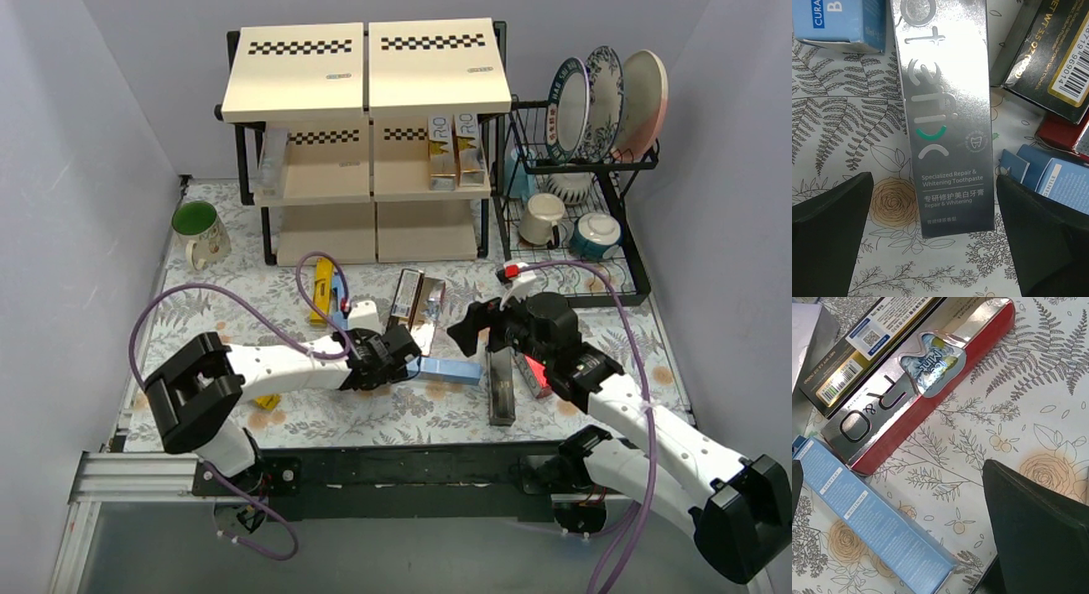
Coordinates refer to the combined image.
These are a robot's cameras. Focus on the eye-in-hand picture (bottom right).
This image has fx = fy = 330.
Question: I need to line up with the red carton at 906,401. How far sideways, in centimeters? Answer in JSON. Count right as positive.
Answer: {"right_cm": 1}

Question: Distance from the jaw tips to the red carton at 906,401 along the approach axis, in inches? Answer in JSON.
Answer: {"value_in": 4}

